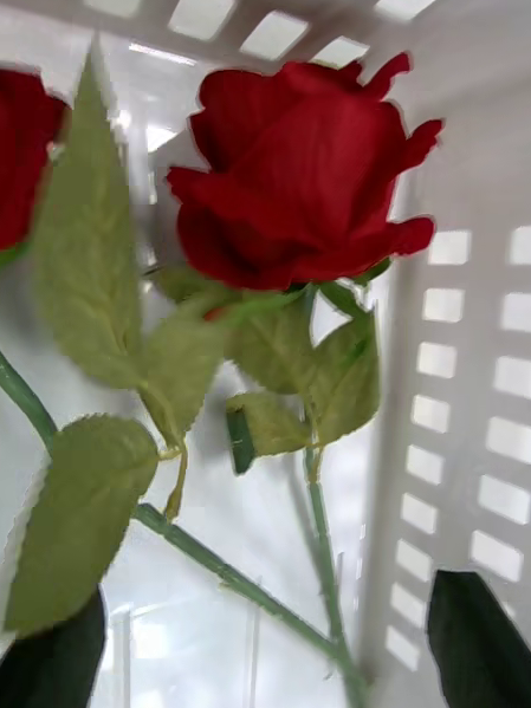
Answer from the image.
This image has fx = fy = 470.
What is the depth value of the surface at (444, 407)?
The depth is 20.5 cm.

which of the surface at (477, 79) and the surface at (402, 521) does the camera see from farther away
I'd go with the surface at (402, 521).

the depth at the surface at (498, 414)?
The camera is 18.4 cm from the surface at (498, 414).

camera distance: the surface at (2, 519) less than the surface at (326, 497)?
yes

